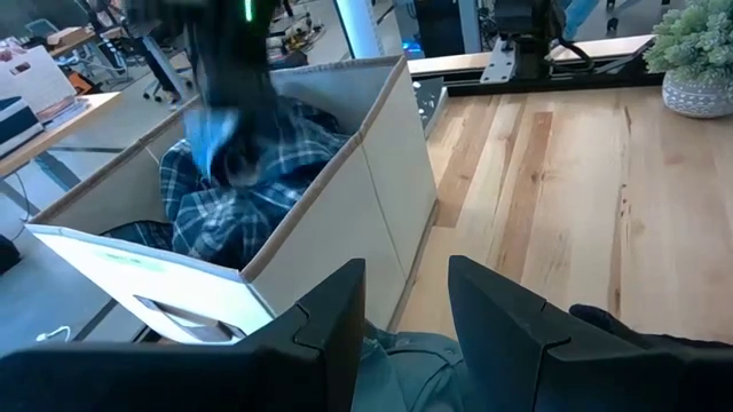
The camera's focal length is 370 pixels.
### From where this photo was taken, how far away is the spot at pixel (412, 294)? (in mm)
around 414 millimetres

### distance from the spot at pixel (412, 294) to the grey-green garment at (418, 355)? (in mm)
around 137 millimetres

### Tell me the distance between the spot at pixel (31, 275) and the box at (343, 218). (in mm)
around 3003 millimetres

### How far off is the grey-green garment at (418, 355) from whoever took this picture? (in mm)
around 278 millimetres

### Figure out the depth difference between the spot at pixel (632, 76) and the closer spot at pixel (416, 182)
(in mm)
around 119 millimetres

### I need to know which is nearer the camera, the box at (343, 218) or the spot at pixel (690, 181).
the box at (343, 218)

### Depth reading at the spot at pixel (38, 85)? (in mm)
around 1569 millimetres

